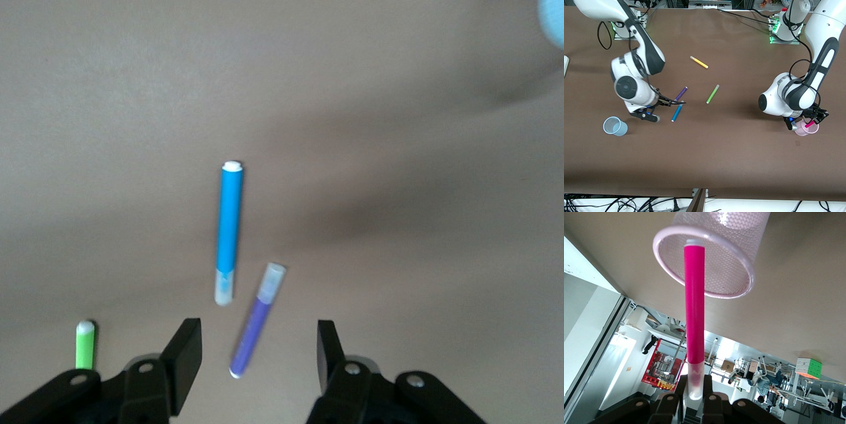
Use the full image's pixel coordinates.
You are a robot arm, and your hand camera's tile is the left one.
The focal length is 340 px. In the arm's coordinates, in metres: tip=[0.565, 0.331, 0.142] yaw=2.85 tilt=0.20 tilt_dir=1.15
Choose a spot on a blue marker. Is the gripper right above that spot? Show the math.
Blue marker: at (228, 231)
Spot straight below the gripper: (274, 229)
Gap right in the image ≈ -0.038 m
Gap up in the image ≈ 0.002 m
Image right, in the arm's axes = (cos(yaw), sin(yaw)) = (cos(2.85), sin(2.85)) = (-0.958, 0.287)
Image up, in the arm's axes = (-sin(yaw), cos(yaw)) = (-0.287, -0.958)
Move = gap right × image right + gap up × image up = -0.038 × (-0.958, 0.287) + 0.002 × (-0.287, -0.958) = (0.036, -0.013) m
Goal = tip + move = (0.565, 0.331) + (0.036, -0.013) = (0.601, 0.318) m
Length of the move = √(0.036² + (-0.013)²) = 0.038 m
Lined up (within 0.02 m)? 0.038 ≥ 0.02, so no
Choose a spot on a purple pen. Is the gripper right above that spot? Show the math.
Purple pen: at (254, 322)
Spot straight below the gripper: (274, 229)
Gap right in the image ≈ -0.019 m
Gap up in the image ≈ -0.093 m
Image right, in the arm's axes = (cos(yaw), sin(yaw)) = (cos(2.85), sin(2.85)) = (-0.958, 0.287)
Image up, in the arm's axes = (-sin(yaw), cos(yaw)) = (-0.287, -0.958)
Move = gap right × image right + gap up × image up = -0.019 × (-0.958, 0.287) + (-0.093) × (-0.287, -0.958) = (0.045, 0.084) m
Goal = tip + move = (0.565, 0.331) + (0.045, 0.084) = (0.610, 0.415) m
Length of the move = √(0.045² + 0.084²) = 0.095 m
Lined up (within 0.02 m)? 0.095 ≥ 0.02, so no
